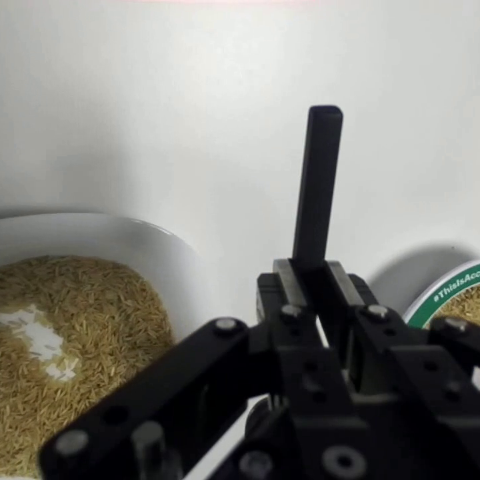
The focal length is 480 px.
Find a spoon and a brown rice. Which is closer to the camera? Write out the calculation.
Spoon: pixel (319, 181), depth ≈ 15.9 cm
Brown rice: pixel (0, 400), depth ≈ 28.9 cm
Comparison: 15.9 < 28.9
Closer to the camera: spoon
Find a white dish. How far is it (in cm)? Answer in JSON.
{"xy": [67, 234], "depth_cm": 27.6}
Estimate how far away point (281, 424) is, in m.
0.092
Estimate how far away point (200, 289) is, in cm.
32.5
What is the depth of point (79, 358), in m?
0.310
